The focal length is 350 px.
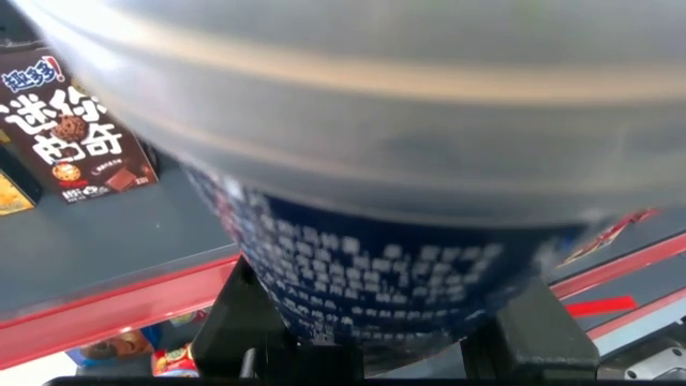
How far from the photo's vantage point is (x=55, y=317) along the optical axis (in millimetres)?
274

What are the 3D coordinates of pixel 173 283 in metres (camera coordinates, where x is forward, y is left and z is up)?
(0.294, 0.142, -0.072)

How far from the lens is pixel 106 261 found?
30.2 centimetres

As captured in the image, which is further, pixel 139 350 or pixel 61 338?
pixel 139 350

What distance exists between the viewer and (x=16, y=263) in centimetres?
29.8

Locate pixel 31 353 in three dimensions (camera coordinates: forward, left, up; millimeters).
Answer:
(275, 245, -122)

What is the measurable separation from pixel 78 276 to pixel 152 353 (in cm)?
40.5

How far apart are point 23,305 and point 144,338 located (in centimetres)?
35.3

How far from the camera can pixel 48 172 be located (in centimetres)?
31.3

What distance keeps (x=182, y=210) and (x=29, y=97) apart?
14.4cm

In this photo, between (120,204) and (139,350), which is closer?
(120,204)

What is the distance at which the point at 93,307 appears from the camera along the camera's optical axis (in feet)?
0.916

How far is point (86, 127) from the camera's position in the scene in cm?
29.7

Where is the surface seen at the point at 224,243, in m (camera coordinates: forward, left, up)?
(0.314, 0.105, -0.041)

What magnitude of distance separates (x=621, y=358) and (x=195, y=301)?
1.382 feet

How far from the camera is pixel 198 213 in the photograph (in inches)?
13.30

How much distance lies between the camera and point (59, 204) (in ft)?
1.124

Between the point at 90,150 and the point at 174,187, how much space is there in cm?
7.8

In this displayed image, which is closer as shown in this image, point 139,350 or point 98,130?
point 98,130

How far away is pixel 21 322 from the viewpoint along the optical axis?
268 millimetres

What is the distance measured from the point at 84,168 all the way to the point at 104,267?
0.096m
